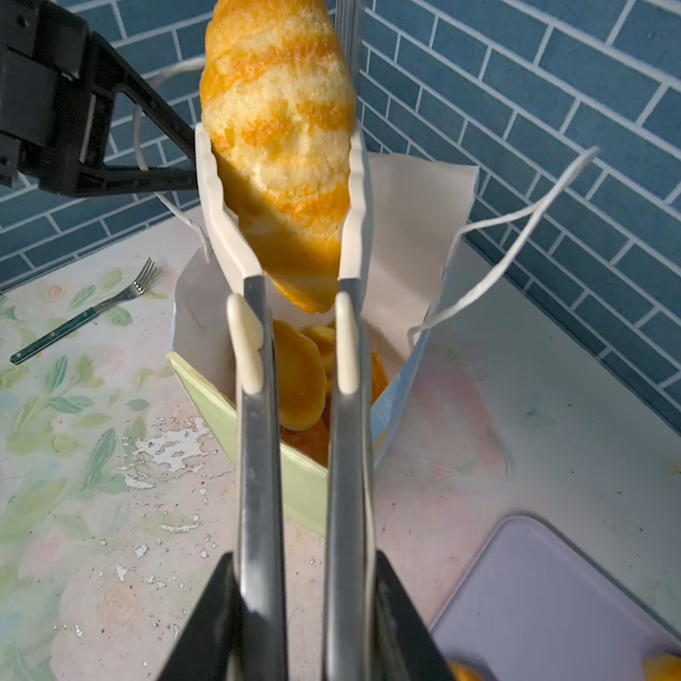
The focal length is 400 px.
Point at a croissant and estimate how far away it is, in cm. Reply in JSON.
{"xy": [277, 92], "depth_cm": 14.8}
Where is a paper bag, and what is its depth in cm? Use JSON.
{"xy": [438, 183], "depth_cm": 26.5}
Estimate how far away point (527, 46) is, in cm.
43.5
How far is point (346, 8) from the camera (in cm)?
59.1
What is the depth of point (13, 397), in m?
0.498
